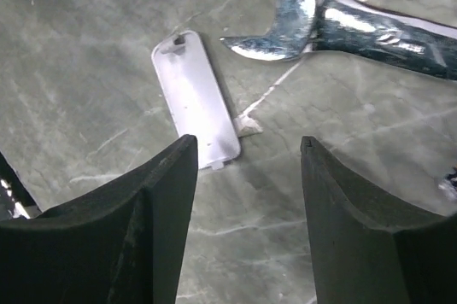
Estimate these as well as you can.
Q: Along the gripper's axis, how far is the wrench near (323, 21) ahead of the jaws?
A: About 3.1 cm.
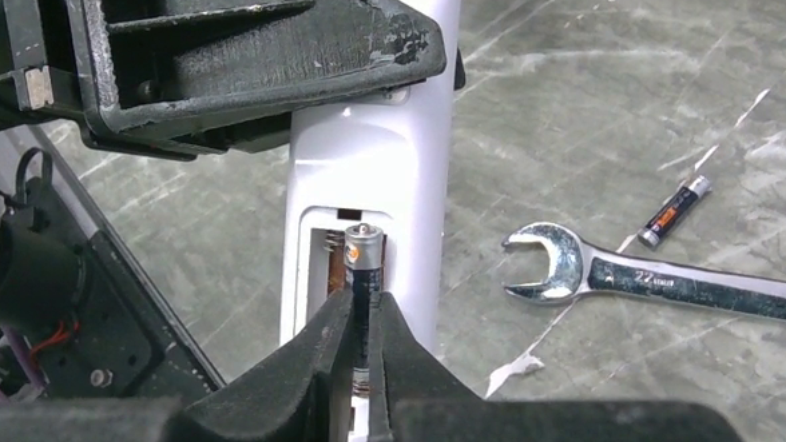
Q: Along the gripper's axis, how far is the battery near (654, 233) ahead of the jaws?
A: About 9.9 cm.
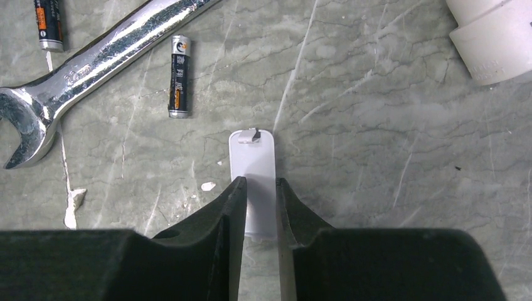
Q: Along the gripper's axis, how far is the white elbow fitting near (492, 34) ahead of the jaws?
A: About 2.6 cm.
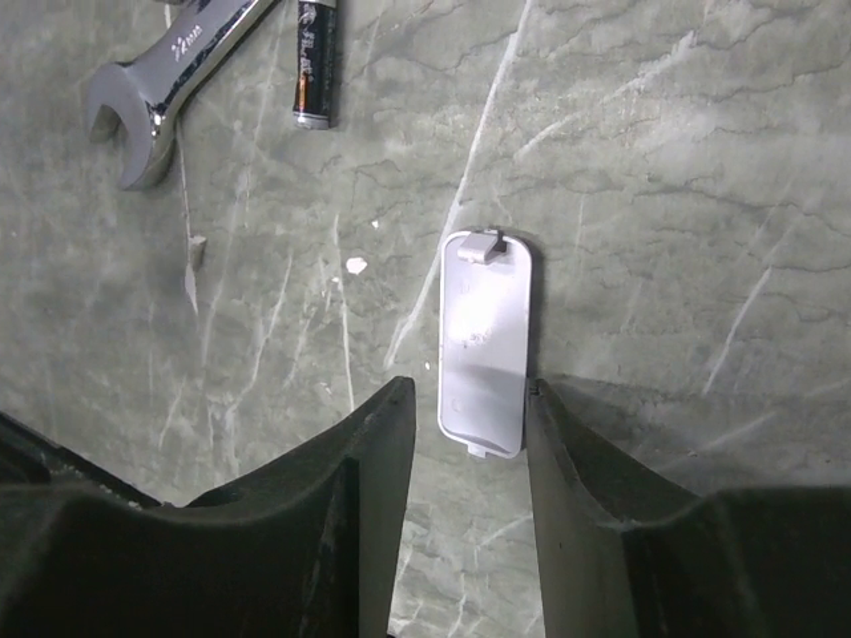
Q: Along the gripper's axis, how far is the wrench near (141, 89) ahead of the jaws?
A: About 10.6 cm.
